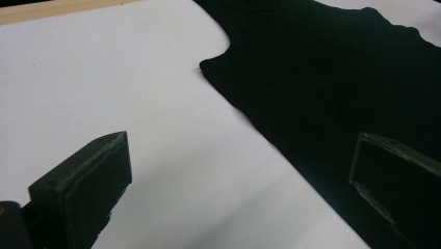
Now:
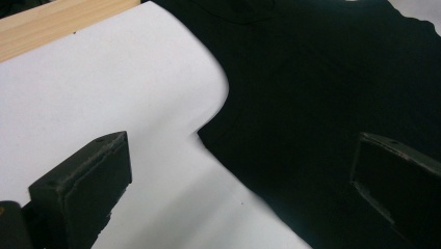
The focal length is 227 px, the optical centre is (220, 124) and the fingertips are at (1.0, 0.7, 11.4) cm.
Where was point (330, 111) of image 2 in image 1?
[311, 69]
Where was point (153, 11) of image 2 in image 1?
[182, 0]
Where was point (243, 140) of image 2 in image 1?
[235, 75]
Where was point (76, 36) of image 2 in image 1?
[122, 6]
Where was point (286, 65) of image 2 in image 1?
[280, 38]
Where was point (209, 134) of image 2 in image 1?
[208, 65]
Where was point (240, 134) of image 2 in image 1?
[233, 71]
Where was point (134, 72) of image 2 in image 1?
[159, 29]
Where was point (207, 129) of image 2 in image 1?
[207, 62]
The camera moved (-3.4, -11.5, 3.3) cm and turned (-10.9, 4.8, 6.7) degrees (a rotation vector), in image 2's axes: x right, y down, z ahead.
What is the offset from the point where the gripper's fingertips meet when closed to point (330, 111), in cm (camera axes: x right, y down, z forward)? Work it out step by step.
In image 1: (311, 69)
Lens distortion: small
With the camera's turn undone = (311, 69) rotated by (10.9, -4.8, -6.7) degrees = (285, 13)
Parallax in y = 13 − 111 = -98 px
Pixels from centre = 13 − 124 = -111 px
Depth = (focal length × move down − pixels from centre × move ahead) / parallax = (227 × (-11.5) − (-111) × 3.3) / (-98) = (-2610.5 − (-366.3)) / (-98) = -2244.2 / (-98) = 22.9 cm
Right of the camera = (x − centre x) × depth / focal length = (330 − 220) × 22.9 / 227 = 11.1 cm
Down from the camera = (y − centre y) × depth / focal length = (111 − 124) × 22.9 / 227 = -1.3 cm
From the fingertips = (right, down, depth) − fingertips = (11.1, -1.3, 22.9) − (1.0, 0.7, 11.4) = (10.1, -2.0, 11.5) cm
Between the fingers? no
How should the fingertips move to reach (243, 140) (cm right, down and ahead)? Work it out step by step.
In image 1: (235, 75)
Lens distortion: small
With the camera's turn undone = (235, 75) rotated by (10.9, -4.8, -6.7) degrees = (207, 27)
Parallax in y = 27 − 140 = -113 px
Pixels from centre = 27 − 124 = -97 px
Depth = (focal length × move down − pixels from centre × move ahead) / parallax = (227 × (-11.5) − (-97) × 3.3) / (-113) = (-2610.5 − (-320.1)) / (-113) = -2290.4 / (-113) = 20.3 cm
Right of the camera = (x − centre x) × depth / focal length = (243 − 220) × 20.3 / 227 = 2.1 cm
Down from the camera = (y − centre y) × depth / focal length = (140 − 124) × 20.3 / 227 = 1.4 cm
From the fingertips = (right, down, depth) − fingertips = (2.1, 1.4, 20.3) − (1.0, 0.7, 11.4) = (1.1, 0.7, 8.9) cm
Between the fingers? no
